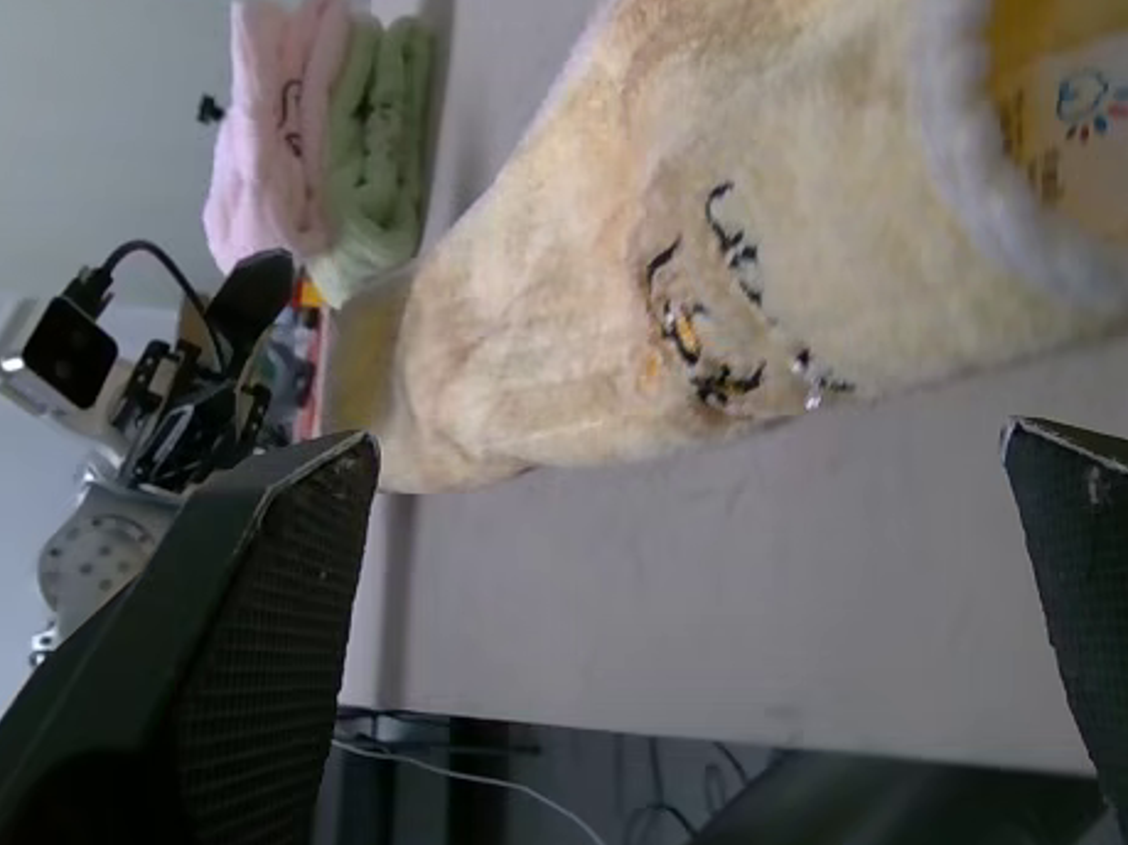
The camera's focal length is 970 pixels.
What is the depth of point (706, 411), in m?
0.17
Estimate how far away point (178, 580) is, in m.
0.07
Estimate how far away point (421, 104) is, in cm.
54.7
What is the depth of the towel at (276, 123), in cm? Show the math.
Actual span ~ 12.5 cm
Edge pixels: (267, 247), (285, 10)
Span in pixels = sqrt((285 - 267)**2 + (247 - 10)**2) = 238 px
Distance = focal length * actual span / span in pixels = 970 * 12.5 / 238 = 50.9 cm
